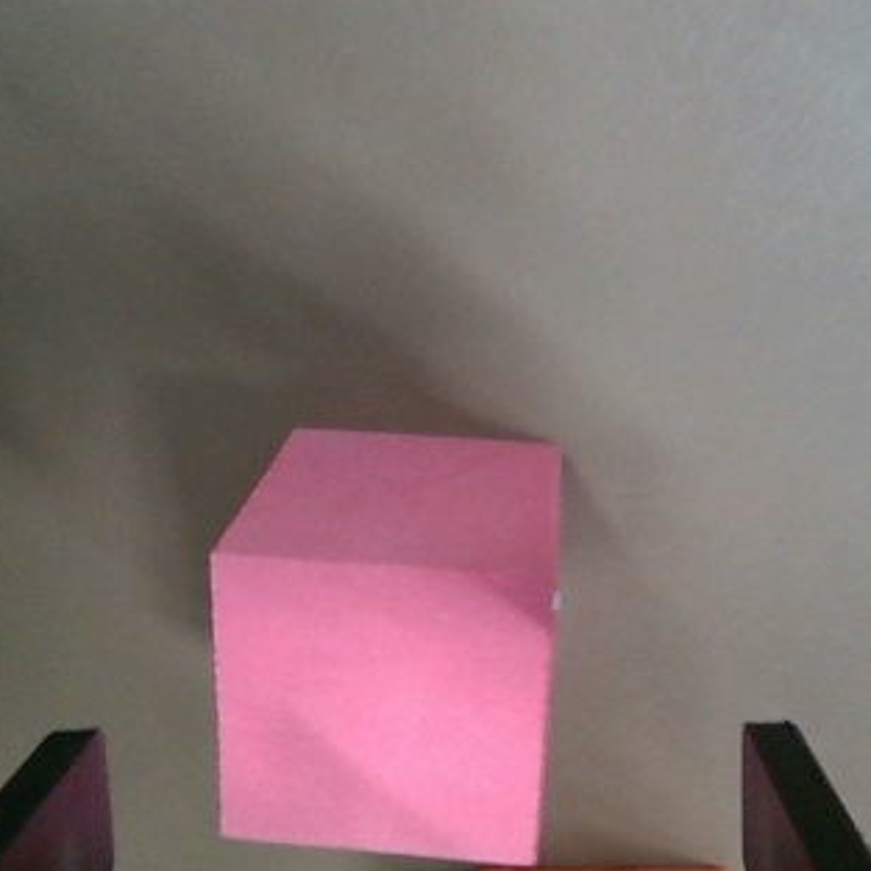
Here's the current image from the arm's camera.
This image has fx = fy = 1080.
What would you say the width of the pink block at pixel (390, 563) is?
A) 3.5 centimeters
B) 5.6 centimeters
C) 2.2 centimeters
B)
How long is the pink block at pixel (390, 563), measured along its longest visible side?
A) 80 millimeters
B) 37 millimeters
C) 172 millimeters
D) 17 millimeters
A)
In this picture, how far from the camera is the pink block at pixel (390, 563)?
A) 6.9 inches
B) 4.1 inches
A)
